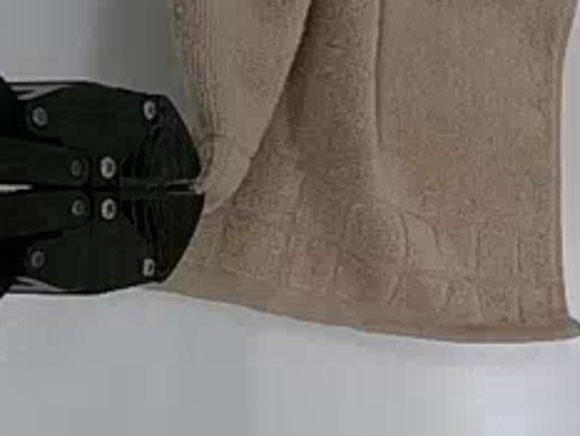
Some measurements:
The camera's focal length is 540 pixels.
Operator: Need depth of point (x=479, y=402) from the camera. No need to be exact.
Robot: 29 centimeters
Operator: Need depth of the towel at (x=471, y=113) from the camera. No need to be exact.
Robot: 28 centimeters
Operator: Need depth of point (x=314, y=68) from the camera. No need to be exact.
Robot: 25 centimeters
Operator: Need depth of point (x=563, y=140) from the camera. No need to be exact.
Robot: 31 centimeters
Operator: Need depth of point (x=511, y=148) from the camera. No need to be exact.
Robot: 29 centimeters
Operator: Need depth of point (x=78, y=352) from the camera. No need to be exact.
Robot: 24 centimeters
